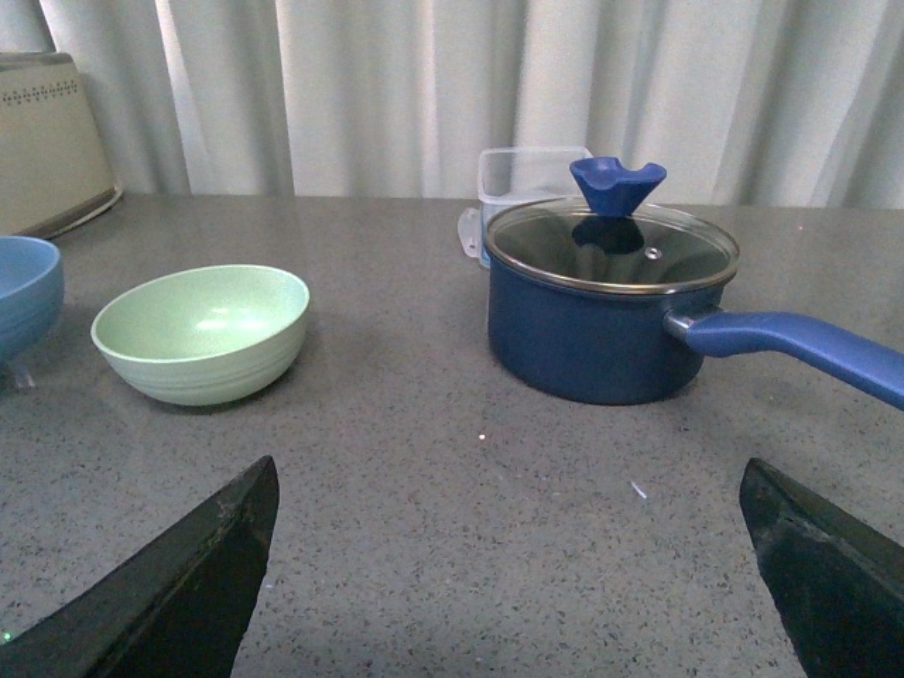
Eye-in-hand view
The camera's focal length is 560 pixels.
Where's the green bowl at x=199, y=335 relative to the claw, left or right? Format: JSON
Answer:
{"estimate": "left"}
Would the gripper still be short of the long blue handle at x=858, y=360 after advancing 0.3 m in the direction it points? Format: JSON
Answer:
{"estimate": false}
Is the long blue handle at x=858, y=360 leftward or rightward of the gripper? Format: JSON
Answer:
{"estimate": "right"}
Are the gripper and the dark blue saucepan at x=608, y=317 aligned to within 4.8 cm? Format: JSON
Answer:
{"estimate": false}
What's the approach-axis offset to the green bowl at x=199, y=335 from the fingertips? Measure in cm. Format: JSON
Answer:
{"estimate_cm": 29.2}
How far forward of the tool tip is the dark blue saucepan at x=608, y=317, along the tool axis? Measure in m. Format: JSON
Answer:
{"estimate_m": 0.220}
